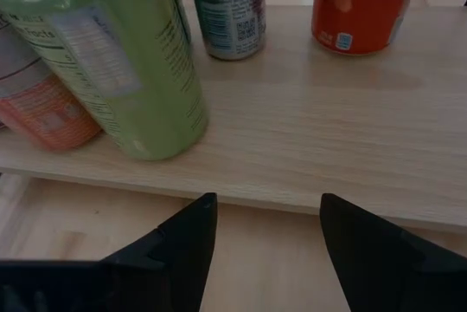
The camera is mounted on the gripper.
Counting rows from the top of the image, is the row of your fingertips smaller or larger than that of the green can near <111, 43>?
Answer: Larger
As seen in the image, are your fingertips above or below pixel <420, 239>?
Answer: Above
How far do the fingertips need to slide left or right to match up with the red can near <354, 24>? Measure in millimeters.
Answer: 64 mm right
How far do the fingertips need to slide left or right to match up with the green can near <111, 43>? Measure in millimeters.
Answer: 64 mm left
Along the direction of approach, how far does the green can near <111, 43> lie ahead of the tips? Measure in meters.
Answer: Roughly 0.025 m
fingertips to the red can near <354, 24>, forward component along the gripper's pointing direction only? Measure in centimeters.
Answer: Roughly 11.5 cm
